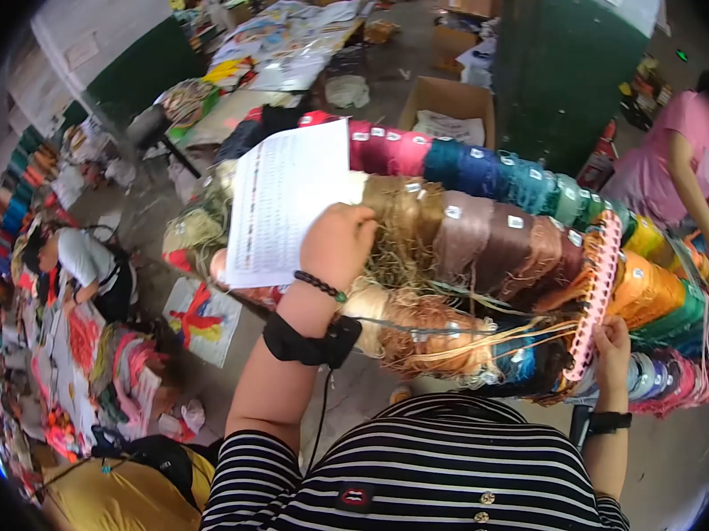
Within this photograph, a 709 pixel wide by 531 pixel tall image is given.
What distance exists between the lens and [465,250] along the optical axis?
0.41 meters

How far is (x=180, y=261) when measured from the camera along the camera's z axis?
0.44m

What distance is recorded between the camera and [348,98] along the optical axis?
2068 mm

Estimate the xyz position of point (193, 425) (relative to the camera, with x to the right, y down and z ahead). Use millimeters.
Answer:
(-1012, 980, 1255)

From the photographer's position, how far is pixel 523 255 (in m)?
0.37

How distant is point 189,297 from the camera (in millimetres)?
1642

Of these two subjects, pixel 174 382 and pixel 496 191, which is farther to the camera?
pixel 174 382

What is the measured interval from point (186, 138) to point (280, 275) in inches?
57.95

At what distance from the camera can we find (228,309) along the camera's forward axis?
1.59 m

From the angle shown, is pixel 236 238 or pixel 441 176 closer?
pixel 236 238

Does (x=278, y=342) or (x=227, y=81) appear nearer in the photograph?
(x=278, y=342)

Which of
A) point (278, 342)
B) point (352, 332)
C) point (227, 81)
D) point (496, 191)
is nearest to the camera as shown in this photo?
point (278, 342)

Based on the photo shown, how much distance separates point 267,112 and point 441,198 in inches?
18.91

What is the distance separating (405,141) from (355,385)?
1.18 meters

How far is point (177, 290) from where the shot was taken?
1655mm

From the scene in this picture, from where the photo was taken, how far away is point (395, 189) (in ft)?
1.33

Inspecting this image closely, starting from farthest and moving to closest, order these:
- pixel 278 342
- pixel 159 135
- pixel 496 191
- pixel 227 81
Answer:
pixel 227 81, pixel 159 135, pixel 496 191, pixel 278 342

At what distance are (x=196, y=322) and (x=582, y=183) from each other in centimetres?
232.0

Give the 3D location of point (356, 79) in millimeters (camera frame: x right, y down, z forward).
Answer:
(-6, -1831, 2235)

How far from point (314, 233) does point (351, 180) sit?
154mm

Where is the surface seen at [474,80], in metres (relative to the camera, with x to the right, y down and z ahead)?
(0.838, -1.330, 1.472)

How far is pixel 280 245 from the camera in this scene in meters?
0.42

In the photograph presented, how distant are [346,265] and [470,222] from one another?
0.20m
